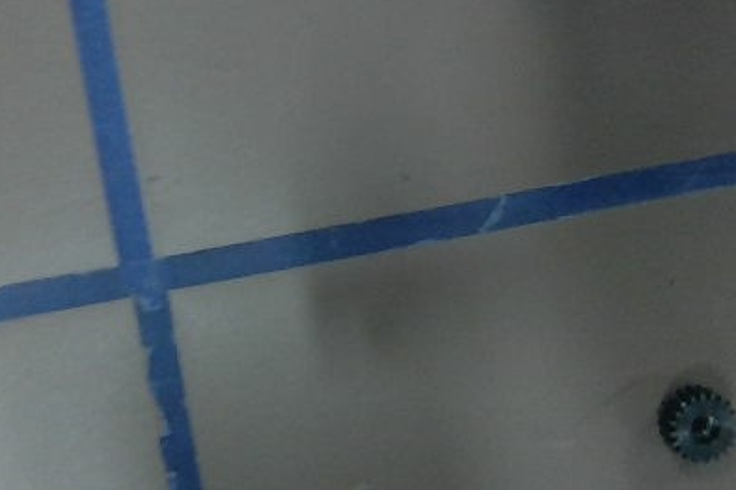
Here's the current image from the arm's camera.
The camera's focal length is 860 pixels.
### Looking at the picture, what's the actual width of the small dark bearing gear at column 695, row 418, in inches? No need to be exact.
1 in

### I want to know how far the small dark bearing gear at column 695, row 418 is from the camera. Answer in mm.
265 mm or so.

